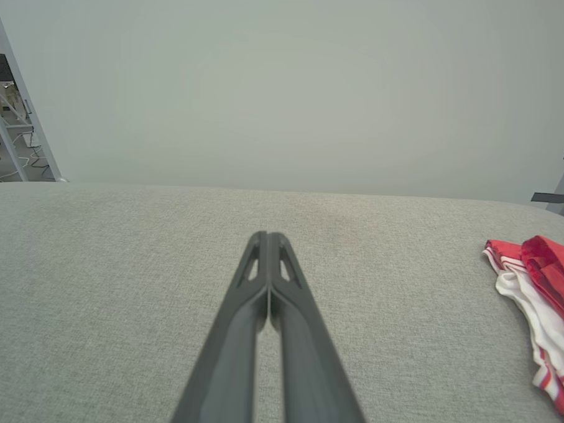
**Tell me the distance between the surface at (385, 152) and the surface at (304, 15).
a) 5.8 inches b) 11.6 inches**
b

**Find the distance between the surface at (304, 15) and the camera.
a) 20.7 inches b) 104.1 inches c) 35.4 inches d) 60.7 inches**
a

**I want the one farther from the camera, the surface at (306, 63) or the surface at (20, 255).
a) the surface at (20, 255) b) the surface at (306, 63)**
b

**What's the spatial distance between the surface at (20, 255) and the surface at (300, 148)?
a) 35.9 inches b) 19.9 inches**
b

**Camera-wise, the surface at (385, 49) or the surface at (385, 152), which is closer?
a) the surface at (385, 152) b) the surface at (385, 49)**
b

